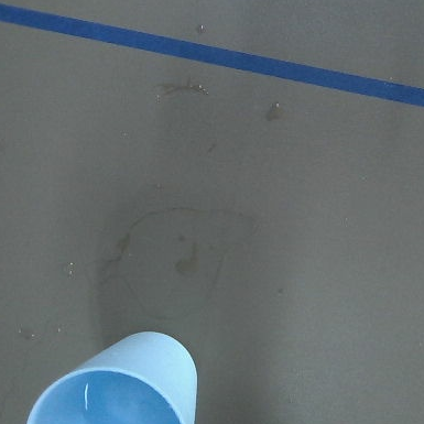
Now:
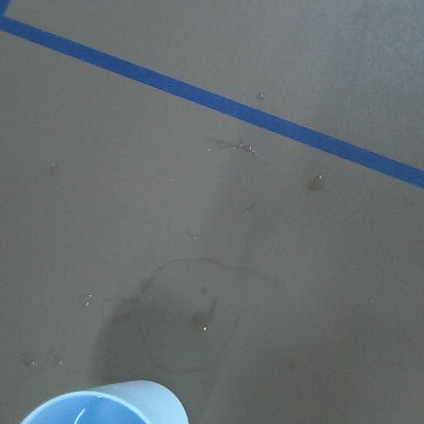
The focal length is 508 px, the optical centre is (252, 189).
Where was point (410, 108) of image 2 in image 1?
[358, 15]
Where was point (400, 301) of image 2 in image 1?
[373, 213]
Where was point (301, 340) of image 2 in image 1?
[284, 268]
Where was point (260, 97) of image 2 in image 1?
[200, 29]
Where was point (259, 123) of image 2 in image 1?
[204, 59]
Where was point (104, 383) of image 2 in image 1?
[105, 345]
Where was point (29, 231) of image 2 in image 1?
out of view
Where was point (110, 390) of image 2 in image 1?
[110, 359]
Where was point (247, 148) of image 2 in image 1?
[197, 87]
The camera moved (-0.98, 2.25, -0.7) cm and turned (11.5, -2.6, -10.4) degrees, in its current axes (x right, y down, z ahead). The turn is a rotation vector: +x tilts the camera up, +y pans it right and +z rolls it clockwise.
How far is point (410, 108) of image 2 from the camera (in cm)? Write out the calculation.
Match in image 1: (358, 15)
Lens distortion: small
Corrected for the turn = (358, 15) rotated by (-11.5, 2.6, 10.4) degrees = (397, 144)
Parallax in y = 144 - 108 = 36 px
Pixels from centre = 144 - 189 = -45 px
Depth = (focal length * move down - pixels from centre * move ahead) / parallax = (508 * 2.25 - (-45) * (-0.7)) / 36 = (1143 - 31.5) / 36 = 1111.5 / 36 = 30.9 cm
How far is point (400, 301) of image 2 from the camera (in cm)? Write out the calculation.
Match in image 1: (373, 213)
Lens distortion: small
Corrected for the turn = (373, 213) rotated by (-11.5, 2.6, 10.4) degrees = (386, 343)
Parallax in y = 343 - 301 = 42 px
Pixels from centre = 343 - 189 = 154 px
Depth = (focal length * move down - pixels from centre * move ahead) / parallax = (508 * 2.25 - 154 * (-0.7)) / 42 = (1143 - (-107.8)) / 42 = 1250.8 / 42 = 29.8 cm
